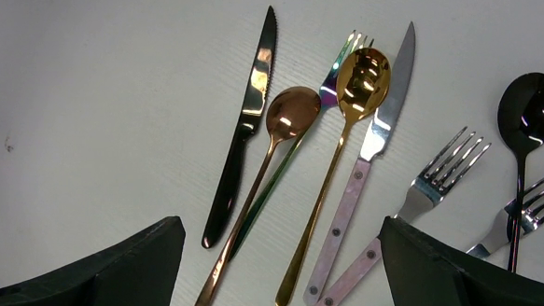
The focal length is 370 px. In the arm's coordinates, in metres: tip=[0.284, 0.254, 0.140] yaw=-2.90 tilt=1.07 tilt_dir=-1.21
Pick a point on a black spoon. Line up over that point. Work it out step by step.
Black spoon: at (530, 107)
Going straight down, the gripper lands at: (322, 236)
Offset right in the picture ≈ 0.147 m
Offset up in the picture ≈ 0.083 m
Picture right, in the arm's axes = (cos(yaw), sin(yaw)) = (cos(-2.90), sin(-2.90)) = (-0.971, -0.239)
Picture up, in the arm's axes = (-sin(yaw), cos(yaw)) = (0.239, -0.971)
Move = offset right · picture right + offset up · picture up = 0.147 · (-0.971, -0.239) + 0.083 · (0.239, -0.971) = (-0.123, -0.116) m
Target = tip + move = (0.284, 0.254) + (-0.123, -0.116) = (0.161, 0.138) m
Distance to move = √((-0.123)² + (-0.116)²) = 0.169 m
Lined up to begin with (within 0.02 m)? 0.169 ≥ 0.02, so no
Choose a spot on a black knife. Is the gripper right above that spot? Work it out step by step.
Black knife: at (255, 100)
Going straight down, the gripper lands at: (322, 236)
Offset right in the picture ≈ -0.053 m
Offset up in the picture ≈ 0.115 m
Picture right, in the arm's axes = (cos(yaw), sin(yaw)) = (cos(-2.90), sin(-2.90)) = (-0.971, -0.239)
Picture up, in the arm's axes = (-sin(yaw), cos(yaw)) = (0.239, -0.971)
Move = offset right · picture right + offset up · picture up = -0.053 · (-0.971, -0.239) + 0.115 · (0.239, -0.971) = (0.079, -0.099) m
Target = tip + move = (0.284, 0.254) + (0.079, -0.099) = (0.363, 0.155) m
Distance to move = √(0.079² + (-0.099)²) = 0.127 m
Lined up (within 0.02 m)? 0.127 ≥ 0.02, so no
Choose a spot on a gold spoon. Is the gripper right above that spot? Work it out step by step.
Gold spoon: at (364, 73)
Going straight down, the gripper lands at: (322, 236)
Offset right in the picture ≈ 0.038 m
Offset up in the picture ≈ 0.118 m
Picture right, in the arm's axes = (cos(yaw), sin(yaw)) = (cos(-2.90), sin(-2.90)) = (-0.971, -0.239)
Picture up, in the arm's axes = (-sin(yaw), cos(yaw)) = (0.239, -0.971)
Move = offset right · picture right + offset up · picture up = 0.038 · (-0.971, -0.239) + 0.118 · (0.239, -0.971) = (-0.009, -0.124) m
Target = tip + move = (0.284, 0.254) + (-0.009, -0.124) = (0.275, 0.130) m
Distance to move = √((-0.009)² + (-0.124)²) = 0.124 m
Lined up (within 0.02 m)? 0.124 ≥ 0.02, so no
